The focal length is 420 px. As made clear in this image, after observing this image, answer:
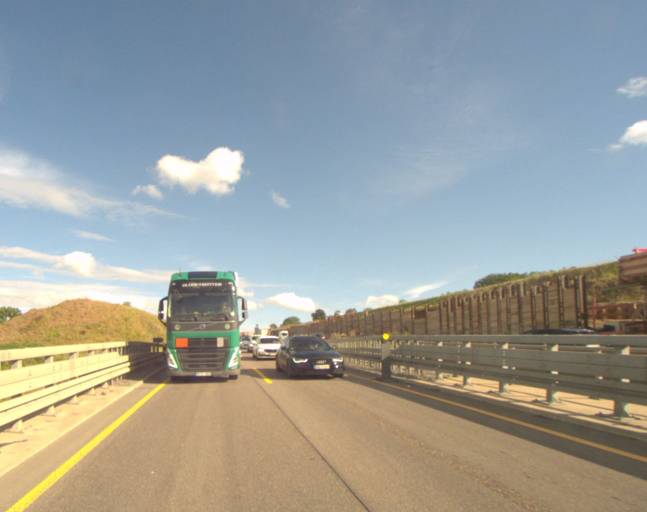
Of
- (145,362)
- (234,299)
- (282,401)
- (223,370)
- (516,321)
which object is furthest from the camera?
(516,321)

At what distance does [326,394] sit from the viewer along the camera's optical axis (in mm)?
10908

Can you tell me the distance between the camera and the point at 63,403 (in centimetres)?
659

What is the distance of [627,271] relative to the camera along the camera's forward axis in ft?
91.0

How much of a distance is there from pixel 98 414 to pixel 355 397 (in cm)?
613

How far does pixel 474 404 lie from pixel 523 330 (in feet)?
90.0

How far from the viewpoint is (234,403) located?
940 centimetres

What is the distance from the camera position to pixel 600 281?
68.9m

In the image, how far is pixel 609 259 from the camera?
80385 millimetres

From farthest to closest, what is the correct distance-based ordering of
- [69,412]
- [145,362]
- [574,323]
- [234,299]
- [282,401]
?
[574,323], [145,362], [234,299], [282,401], [69,412]

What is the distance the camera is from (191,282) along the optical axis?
13.2 meters

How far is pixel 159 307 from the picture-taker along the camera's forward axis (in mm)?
12807

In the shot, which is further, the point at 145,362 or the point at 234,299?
the point at 145,362

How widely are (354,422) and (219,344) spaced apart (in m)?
6.75

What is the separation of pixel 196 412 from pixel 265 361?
16.2 meters

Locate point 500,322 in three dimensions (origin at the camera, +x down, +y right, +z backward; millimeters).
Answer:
(5495, 13342, -37249)

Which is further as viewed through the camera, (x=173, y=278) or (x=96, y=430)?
(x=173, y=278)

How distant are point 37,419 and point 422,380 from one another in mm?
10565

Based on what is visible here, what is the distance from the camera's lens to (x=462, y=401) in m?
10.1

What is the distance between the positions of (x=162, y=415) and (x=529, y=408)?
23.8 ft

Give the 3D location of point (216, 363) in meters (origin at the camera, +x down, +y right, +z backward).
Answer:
(3.26, -3.34, -12.37)

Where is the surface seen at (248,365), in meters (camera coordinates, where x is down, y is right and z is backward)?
(5.45, -3.80, -20.46)

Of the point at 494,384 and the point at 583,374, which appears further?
the point at 494,384
